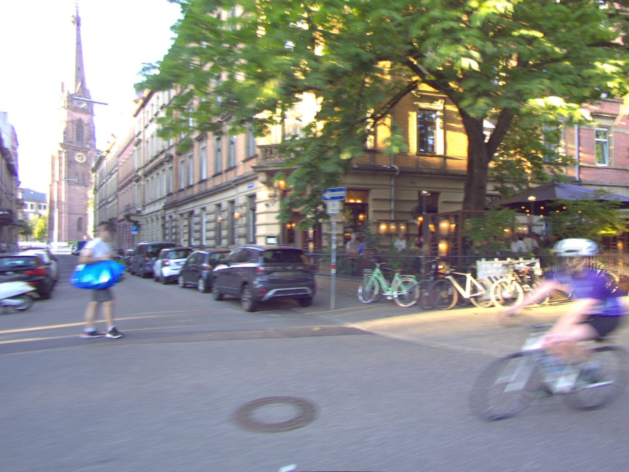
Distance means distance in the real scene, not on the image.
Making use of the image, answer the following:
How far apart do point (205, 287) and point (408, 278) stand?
7.86 metres

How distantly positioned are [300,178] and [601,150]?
739 inches

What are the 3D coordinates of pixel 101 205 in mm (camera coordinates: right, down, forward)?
(-35675, -4938, 67784)

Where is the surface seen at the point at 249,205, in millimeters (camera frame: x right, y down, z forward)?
(-3078, -1408, 18609)

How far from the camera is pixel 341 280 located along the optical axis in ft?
40.0

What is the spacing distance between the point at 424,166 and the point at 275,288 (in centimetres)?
1074

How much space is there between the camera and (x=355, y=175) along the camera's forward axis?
642 inches

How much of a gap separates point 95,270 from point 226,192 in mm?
14580

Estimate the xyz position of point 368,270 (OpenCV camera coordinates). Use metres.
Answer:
(1.46, 0.88, 10.31)

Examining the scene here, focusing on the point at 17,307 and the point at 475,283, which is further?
the point at 17,307

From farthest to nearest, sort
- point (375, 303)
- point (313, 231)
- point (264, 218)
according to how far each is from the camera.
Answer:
point (264, 218) → point (313, 231) → point (375, 303)

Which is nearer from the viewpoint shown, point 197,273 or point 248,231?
point 197,273

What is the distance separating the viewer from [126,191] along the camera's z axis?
1870 inches

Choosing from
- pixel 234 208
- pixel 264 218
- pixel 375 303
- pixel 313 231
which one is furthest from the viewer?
pixel 234 208

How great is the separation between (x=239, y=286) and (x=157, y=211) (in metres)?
27.4

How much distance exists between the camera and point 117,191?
53.4 metres

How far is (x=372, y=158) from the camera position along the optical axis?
1650 cm

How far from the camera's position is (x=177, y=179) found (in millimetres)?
28882

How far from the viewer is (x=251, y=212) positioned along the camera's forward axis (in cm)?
1898

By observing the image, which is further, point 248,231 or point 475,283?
point 248,231

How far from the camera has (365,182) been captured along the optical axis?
16.4 meters

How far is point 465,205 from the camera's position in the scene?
12201mm

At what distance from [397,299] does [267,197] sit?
8.74 meters
